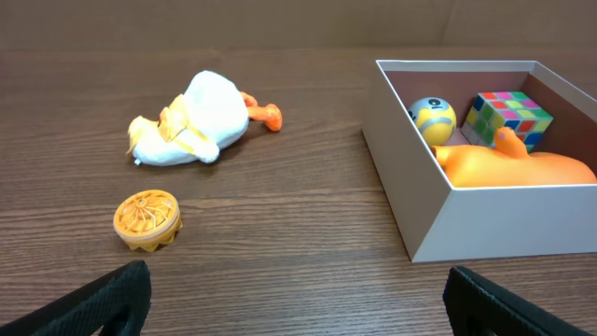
### If this photo were printed and then turned round through a full circle, which side would the duck be on, right or left? Return JSON.
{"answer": "left"}

### Reading the photo row by row from the top, which of the duck or the round toy would you reach first? Return JSON.
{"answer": "the duck"}

### For the duck to be kept by the crop, which half of the frame should be trimmed off, left or right? Return JSON.
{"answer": "right"}

### Starting at the middle of the photo, does the path to the round toy head towards or away from the right border? Return JSON.
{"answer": "away from"}

